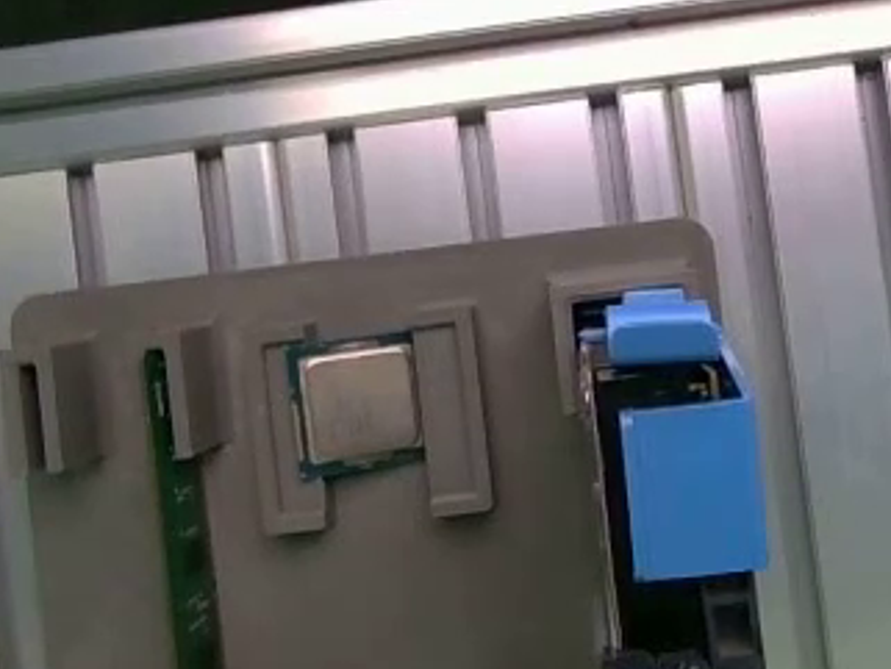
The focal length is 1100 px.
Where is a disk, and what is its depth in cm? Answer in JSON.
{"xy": [686, 481], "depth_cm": 16.0}
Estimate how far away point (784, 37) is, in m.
0.327
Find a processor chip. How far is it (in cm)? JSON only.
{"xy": [359, 403], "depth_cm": 30.8}
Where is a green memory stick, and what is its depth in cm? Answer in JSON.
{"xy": [179, 581], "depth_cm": 29.6}
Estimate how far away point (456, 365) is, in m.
0.311
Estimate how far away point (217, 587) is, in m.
0.317
